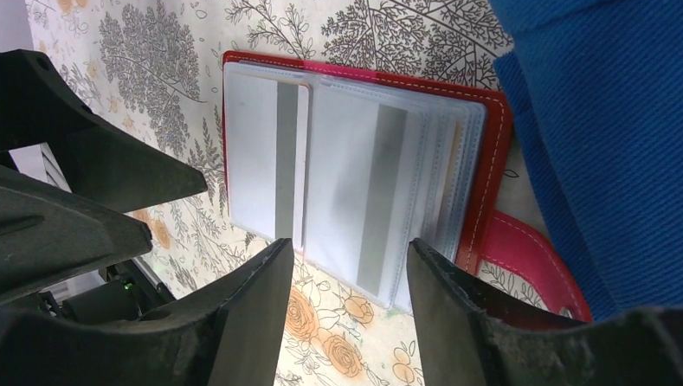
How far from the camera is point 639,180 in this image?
0.083m

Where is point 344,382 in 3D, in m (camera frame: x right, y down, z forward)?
(0.002, 0.115, 0.224)

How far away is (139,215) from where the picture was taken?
1.206 feet

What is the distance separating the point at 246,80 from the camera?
190 millimetres

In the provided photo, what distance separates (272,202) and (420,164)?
0.096m

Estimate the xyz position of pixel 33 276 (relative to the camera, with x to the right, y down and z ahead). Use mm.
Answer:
(-112, 30, 137)

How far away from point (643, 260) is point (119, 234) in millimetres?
163

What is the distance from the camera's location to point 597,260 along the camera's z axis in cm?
10.0

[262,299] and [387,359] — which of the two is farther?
[387,359]

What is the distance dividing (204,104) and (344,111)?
127 mm

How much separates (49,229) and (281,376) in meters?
0.191

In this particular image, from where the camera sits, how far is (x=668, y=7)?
0.072 m

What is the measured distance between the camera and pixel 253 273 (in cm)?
10.4

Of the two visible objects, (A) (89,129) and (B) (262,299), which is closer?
(B) (262,299)

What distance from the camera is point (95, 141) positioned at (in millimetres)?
213

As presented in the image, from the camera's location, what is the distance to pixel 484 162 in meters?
0.128

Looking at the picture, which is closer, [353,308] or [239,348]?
[239,348]

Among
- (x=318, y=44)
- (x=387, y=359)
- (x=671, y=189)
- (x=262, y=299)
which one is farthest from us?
(x=387, y=359)

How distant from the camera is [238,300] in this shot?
0.278 ft

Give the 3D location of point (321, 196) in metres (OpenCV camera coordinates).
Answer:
(-0.009, 0.002, 0.178)

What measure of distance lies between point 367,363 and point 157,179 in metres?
0.162

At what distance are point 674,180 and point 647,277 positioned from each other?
0.084 feet

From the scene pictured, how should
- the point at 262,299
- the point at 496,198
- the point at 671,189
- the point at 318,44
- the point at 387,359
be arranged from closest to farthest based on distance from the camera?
1. the point at 671,189
2. the point at 262,299
3. the point at 496,198
4. the point at 318,44
5. the point at 387,359
